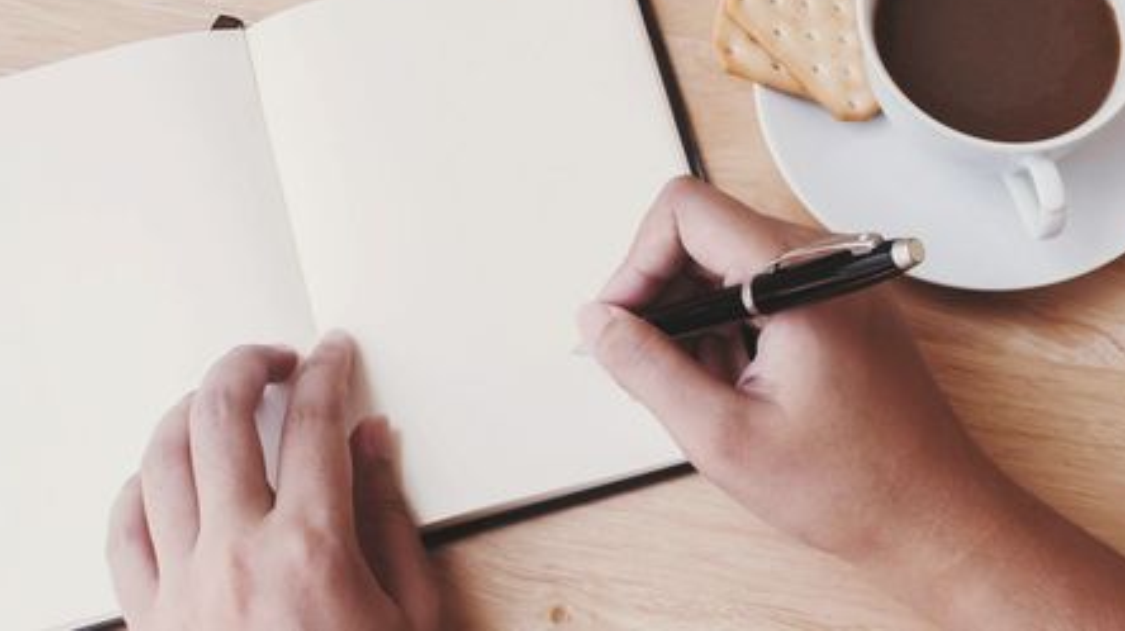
| the silver pen clip at pixel (807,257) len | 5 cm. |
| which farther the blank white page at pixel (477,209) vs the black pen | The blank white page. |
| less depth (the square cracker at pixel (807,19) vs the silver pen clip at pixel (807,257)) | The silver pen clip. |
